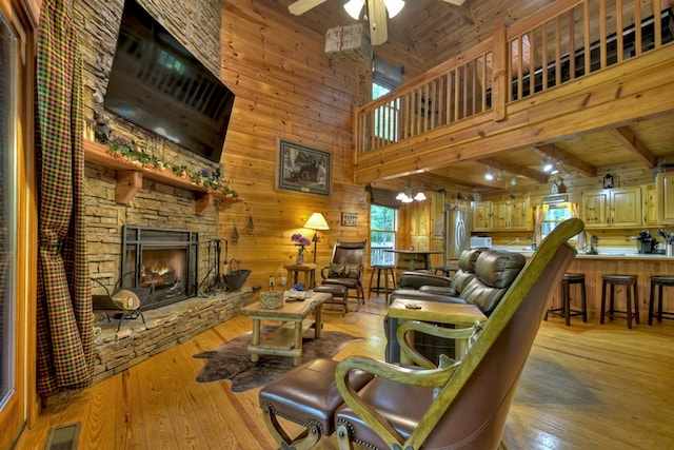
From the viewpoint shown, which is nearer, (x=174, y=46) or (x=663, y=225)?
(x=174, y=46)

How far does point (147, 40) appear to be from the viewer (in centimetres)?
286

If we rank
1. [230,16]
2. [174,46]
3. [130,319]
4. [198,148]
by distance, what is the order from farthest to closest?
[230,16]
[198,148]
[174,46]
[130,319]

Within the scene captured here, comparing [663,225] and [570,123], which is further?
[663,225]

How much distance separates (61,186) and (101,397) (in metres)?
1.33

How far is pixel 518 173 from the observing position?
19.0 ft

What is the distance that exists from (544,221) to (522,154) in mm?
2362

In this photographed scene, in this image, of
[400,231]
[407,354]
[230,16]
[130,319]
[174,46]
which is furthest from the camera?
[400,231]

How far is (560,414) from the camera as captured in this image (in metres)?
1.81

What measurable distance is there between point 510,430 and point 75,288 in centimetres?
260

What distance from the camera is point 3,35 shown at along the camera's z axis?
144 centimetres

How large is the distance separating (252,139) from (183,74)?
149 centimetres

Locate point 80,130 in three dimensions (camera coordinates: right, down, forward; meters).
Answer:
(-1.52, -0.56, 1.81)

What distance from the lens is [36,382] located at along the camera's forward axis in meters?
1.68

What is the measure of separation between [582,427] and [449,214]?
5700 mm

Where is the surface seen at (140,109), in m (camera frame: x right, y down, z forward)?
(-1.87, -1.10, 2.91)

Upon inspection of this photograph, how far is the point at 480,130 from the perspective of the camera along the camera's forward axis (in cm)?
363

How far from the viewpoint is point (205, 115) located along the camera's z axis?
3789mm

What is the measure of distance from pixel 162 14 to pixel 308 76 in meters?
2.55

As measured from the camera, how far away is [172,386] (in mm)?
2088

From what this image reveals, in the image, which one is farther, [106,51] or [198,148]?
[198,148]

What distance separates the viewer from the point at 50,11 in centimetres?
163

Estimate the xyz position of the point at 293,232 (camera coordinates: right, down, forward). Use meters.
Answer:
(-0.74, 0.12, 5.17)
